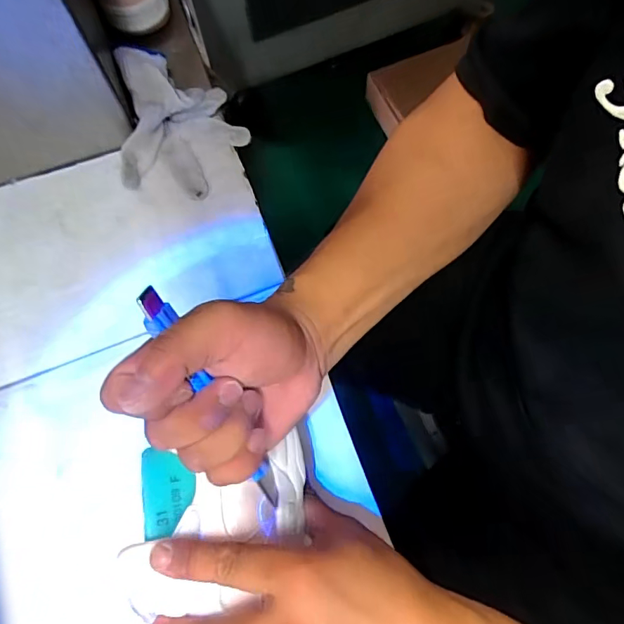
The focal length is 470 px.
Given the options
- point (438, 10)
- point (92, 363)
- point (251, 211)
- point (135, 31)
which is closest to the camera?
point (92, 363)

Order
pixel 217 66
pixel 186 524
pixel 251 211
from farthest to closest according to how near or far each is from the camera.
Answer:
pixel 217 66 → pixel 251 211 → pixel 186 524

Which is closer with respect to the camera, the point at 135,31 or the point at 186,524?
the point at 186,524

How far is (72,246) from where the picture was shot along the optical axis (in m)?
0.445

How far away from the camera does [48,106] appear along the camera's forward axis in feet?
1.348

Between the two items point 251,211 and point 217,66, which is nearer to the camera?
point 251,211

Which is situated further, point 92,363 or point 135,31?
point 135,31

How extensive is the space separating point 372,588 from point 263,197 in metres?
1.099

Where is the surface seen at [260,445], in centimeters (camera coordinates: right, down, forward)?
(-2.9, 7.5, 26.4)

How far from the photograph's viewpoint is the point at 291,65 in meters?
1.281

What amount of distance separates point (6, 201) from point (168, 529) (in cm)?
35.4

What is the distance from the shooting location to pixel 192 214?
1.484 feet

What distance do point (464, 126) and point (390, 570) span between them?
0.281 meters

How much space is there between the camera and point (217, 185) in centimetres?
45.8

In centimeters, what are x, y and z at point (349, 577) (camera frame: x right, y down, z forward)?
(2.0, 14.2, 25.3)

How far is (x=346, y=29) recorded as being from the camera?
1246 mm

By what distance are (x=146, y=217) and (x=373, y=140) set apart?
1.060m

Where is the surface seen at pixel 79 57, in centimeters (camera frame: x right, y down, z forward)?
(-18.7, -20.3, 37.8)

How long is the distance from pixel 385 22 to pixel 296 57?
261 mm

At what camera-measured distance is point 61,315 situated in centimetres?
42.5

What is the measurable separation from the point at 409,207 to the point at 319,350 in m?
0.110

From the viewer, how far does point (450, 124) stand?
321 millimetres

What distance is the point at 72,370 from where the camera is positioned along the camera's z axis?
16.14 inches
